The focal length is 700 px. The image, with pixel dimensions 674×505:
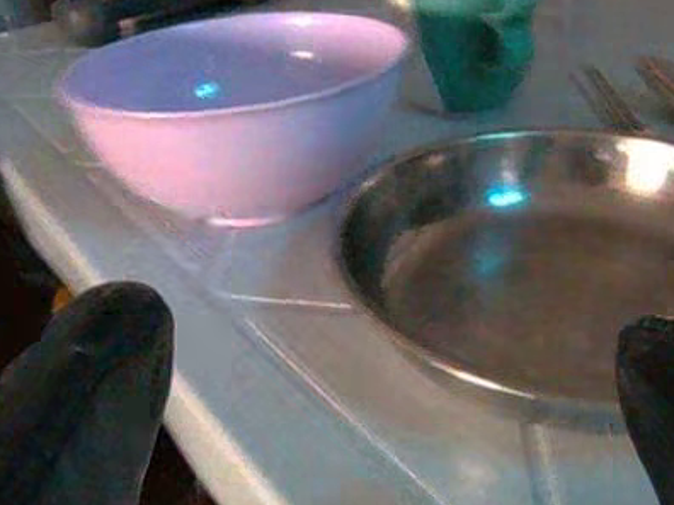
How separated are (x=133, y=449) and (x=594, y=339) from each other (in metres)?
0.168

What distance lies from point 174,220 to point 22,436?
0.800 feet

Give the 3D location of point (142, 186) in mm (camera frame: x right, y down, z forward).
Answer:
(-78, -26, 276)

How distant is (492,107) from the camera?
1.217ft

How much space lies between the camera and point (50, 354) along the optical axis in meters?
0.073

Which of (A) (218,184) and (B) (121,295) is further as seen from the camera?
(A) (218,184)

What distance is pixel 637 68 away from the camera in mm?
387

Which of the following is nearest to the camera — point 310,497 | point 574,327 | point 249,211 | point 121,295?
point 121,295

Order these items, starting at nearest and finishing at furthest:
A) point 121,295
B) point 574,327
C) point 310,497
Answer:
point 121,295
point 310,497
point 574,327

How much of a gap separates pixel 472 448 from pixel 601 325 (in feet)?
0.233

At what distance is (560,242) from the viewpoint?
0.252 m

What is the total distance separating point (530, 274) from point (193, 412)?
124 mm

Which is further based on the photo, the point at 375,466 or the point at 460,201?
the point at 460,201

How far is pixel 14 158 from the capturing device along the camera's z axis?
38.8cm

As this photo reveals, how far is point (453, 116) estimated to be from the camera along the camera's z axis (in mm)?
370

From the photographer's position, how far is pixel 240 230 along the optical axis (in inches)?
11.11

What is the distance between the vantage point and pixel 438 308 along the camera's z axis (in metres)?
0.235

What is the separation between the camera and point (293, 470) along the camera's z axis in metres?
0.178

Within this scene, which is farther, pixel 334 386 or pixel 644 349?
pixel 334 386

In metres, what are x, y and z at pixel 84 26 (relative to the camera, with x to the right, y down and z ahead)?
(-0.202, -0.180, 0.559)

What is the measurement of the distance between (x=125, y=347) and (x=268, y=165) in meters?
0.170

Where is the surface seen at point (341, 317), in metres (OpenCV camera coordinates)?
(0.001, 0.022, 0.228)

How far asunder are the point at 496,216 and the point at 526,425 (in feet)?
0.358
